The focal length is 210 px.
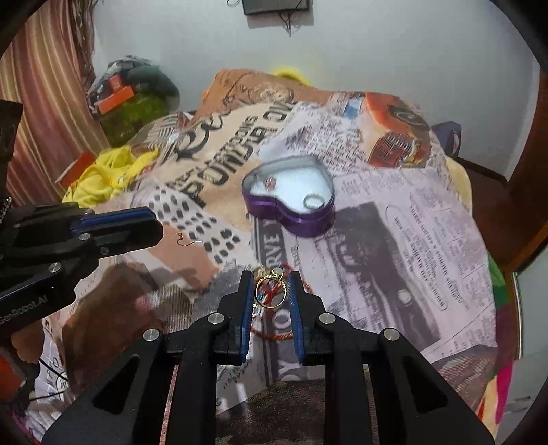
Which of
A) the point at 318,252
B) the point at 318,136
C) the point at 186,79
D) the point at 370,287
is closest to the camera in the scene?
the point at 370,287

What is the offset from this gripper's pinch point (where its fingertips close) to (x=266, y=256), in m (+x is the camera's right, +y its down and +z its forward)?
(-0.002, -0.008, 0.068)

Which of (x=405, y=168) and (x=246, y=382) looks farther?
(x=405, y=168)

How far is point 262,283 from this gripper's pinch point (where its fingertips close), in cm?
4.6

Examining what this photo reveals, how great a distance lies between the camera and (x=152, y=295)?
14.6cm

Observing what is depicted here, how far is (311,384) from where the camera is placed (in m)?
0.111

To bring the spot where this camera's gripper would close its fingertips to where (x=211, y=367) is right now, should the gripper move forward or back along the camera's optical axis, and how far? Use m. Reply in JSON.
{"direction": "back", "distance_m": 0.073}

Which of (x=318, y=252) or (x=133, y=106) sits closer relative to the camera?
(x=318, y=252)

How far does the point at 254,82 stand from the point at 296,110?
329 millimetres

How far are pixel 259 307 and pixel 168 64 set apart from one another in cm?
184.6

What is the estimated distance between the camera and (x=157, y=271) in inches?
6.32

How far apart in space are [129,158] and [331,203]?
0.696 meters

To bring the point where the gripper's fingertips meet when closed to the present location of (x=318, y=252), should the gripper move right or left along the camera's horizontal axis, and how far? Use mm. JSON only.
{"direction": "right", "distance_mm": 46}

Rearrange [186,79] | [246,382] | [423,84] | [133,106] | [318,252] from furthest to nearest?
[186,79] → [133,106] → [423,84] → [318,252] → [246,382]

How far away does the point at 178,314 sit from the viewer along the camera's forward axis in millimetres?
143

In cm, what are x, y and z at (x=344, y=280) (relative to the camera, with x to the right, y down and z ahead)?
(6.4, 4.6, 16.6)

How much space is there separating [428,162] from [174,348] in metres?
0.412

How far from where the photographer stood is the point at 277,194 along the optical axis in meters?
0.222

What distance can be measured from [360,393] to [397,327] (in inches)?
4.53

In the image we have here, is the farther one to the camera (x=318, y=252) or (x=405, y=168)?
(x=405, y=168)

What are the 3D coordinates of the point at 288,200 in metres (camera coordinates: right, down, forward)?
(0.022, -0.026, 0.214)

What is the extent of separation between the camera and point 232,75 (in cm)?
57.3

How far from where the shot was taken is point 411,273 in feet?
0.530

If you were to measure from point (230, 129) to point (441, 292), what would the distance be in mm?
380

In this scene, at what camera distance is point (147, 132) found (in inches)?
37.86

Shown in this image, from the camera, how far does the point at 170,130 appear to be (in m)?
0.898

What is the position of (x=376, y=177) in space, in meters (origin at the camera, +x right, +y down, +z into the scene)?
(0.146, -0.065, 0.251)
